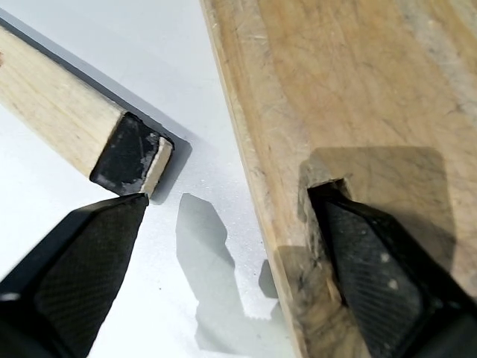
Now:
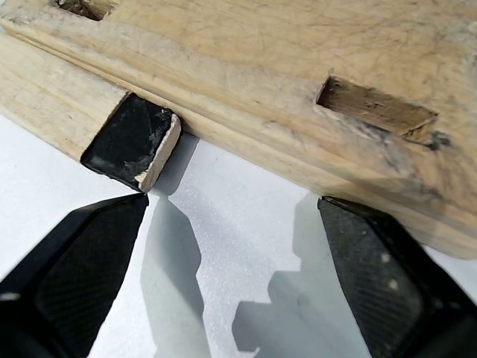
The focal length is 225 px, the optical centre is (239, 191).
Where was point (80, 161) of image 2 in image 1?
moved
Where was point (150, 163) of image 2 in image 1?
moved
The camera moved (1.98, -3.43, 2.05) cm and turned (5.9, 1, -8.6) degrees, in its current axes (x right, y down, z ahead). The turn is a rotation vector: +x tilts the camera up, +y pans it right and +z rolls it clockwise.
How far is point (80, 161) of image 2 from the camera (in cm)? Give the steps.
Same point in image 1: it moved, so can't triangulate
Depth ≈ 9.3 cm
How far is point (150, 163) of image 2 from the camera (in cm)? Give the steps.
Same point in image 1: it moved, so can't triangulate
Depth ≈ 9.2 cm
